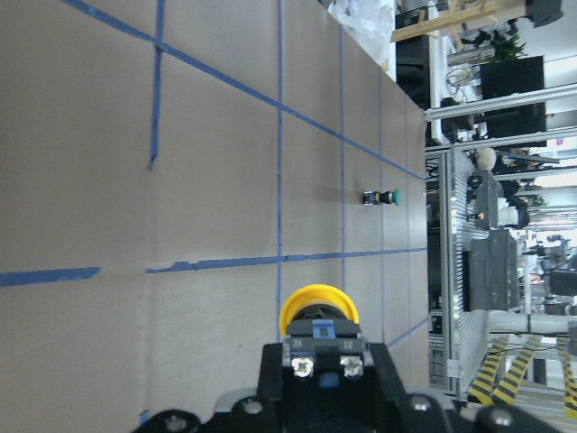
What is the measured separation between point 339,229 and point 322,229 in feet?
0.226

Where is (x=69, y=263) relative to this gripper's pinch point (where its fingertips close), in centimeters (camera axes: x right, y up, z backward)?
(-22.1, 1.3, -23.1)

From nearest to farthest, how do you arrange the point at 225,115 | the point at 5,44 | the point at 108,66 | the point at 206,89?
the point at 5,44, the point at 108,66, the point at 206,89, the point at 225,115

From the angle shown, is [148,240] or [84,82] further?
[148,240]

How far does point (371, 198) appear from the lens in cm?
100.2

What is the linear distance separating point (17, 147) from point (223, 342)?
1.188ft

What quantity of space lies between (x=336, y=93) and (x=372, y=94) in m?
0.200

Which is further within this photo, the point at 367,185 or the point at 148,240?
the point at 367,185

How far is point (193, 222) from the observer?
1.794 feet

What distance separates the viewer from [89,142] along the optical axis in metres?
0.415

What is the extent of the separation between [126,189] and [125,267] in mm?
84

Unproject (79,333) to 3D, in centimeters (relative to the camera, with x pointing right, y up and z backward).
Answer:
(-20.4, -11.3, -40.0)

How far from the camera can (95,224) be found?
41.8 cm

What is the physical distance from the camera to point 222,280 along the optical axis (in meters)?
0.598

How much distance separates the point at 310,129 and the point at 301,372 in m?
0.738

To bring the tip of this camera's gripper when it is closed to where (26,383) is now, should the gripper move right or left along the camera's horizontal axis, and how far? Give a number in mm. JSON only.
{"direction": "left", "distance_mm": 240}

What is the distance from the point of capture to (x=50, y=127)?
38.1cm

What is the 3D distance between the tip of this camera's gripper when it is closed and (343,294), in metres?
0.065

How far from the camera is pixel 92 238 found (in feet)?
1.359

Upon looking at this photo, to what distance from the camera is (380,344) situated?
155 millimetres

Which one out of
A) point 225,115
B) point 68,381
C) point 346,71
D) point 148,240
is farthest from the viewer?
point 346,71

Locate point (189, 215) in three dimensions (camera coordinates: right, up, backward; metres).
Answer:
(-0.133, 0.001, -0.542)

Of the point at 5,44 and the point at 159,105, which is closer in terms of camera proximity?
the point at 5,44

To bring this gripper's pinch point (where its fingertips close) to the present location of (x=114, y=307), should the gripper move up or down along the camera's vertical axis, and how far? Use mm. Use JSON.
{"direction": "down", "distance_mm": 37}

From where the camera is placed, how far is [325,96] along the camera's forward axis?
88.0 cm

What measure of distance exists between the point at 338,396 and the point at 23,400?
13.62 inches

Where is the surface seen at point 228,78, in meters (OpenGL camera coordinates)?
(-0.095, 0.204, -0.618)
